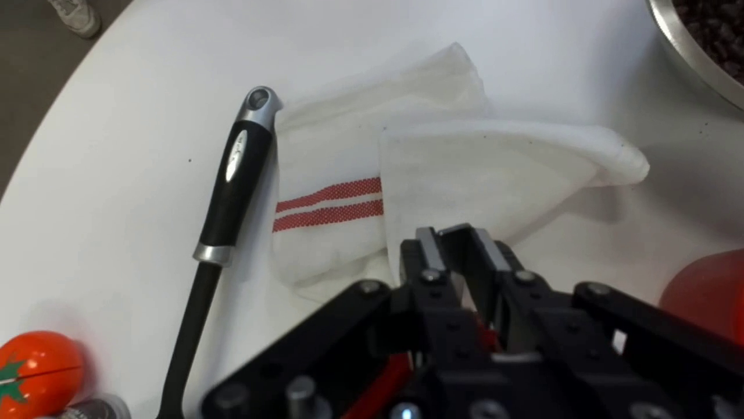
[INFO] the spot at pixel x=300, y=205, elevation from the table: 1.4 inches
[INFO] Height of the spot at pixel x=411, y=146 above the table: 2.0 inches
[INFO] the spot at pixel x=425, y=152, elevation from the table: 1.9 inches
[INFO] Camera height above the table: 10.8 inches
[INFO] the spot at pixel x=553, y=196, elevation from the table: 1.1 inches
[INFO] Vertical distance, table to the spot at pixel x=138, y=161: 0.0 inches
